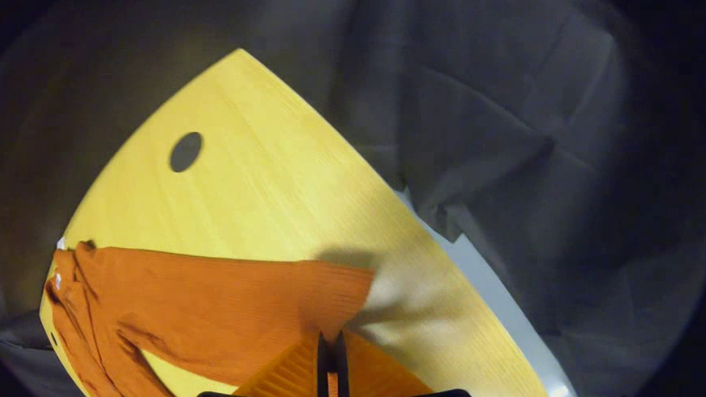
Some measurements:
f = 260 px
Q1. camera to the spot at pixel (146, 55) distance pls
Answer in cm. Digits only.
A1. 20.2

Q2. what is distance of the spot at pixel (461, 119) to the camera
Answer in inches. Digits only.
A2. 21.2

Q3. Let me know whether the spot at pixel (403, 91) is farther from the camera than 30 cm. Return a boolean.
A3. true

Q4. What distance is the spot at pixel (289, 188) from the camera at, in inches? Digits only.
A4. 8.1

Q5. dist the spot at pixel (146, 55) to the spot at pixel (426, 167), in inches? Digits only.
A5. 29.5

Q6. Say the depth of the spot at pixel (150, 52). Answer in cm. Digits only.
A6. 20.4

